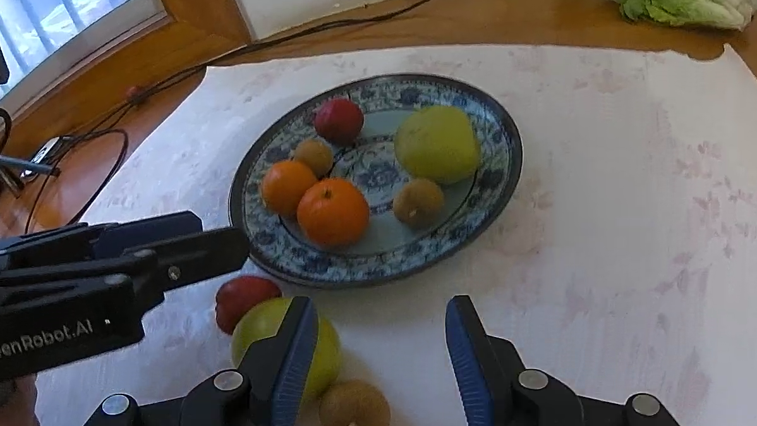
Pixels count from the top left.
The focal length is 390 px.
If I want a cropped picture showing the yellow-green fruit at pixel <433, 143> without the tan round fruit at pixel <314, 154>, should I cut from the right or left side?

left

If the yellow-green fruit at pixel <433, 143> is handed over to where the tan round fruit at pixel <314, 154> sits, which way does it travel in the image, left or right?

left

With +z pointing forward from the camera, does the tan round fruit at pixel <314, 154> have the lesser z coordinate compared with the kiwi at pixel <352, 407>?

no

